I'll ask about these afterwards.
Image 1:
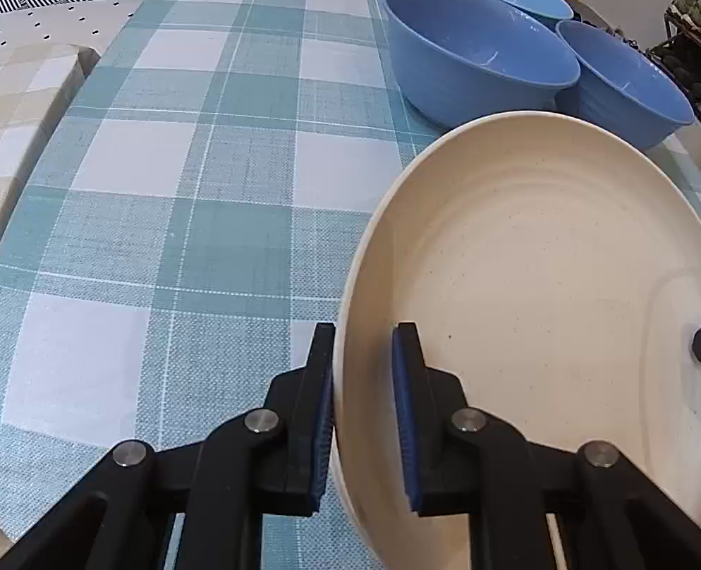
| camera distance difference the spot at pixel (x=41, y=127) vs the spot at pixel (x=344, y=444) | 9.7 in |
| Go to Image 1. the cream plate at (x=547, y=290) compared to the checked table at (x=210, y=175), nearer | the cream plate |
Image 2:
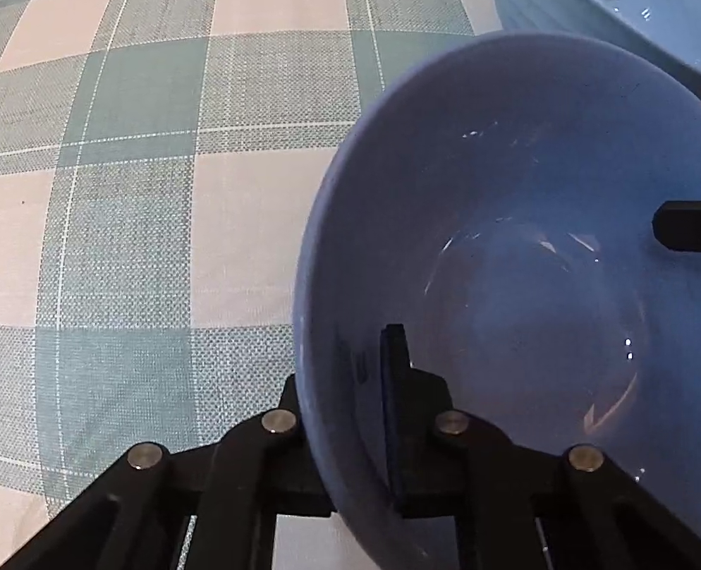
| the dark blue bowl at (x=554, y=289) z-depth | 5.4 in |
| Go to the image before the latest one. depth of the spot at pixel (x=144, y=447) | 2.8 in |
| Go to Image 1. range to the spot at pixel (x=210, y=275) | 8.3 in |
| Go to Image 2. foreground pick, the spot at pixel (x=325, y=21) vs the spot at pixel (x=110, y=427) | the spot at pixel (x=110, y=427) |
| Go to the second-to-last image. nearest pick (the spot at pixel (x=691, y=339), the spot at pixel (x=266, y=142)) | the spot at pixel (x=691, y=339) |
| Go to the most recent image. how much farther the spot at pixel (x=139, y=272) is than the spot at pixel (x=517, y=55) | 2.3 in |
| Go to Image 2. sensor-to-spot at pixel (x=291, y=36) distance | 7.2 in |
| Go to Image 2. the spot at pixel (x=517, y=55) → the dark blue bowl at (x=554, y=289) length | 3.2 in |
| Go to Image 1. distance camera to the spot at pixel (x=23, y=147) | 12.8 in |
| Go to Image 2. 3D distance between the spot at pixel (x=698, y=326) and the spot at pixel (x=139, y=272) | 8.1 in |
